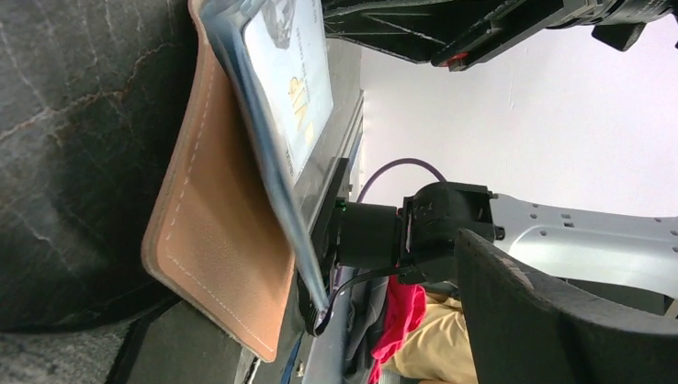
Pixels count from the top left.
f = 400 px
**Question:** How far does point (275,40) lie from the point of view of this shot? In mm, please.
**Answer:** Roughly 131 mm

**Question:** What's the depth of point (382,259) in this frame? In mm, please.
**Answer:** Roughly 354 mm

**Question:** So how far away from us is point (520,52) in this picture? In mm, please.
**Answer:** Roughly 552 mm

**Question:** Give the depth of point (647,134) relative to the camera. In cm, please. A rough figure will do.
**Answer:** Roughly 58 cm

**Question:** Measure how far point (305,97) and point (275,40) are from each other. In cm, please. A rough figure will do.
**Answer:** Roughly 4 cm

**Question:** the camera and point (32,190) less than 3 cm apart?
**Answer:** No

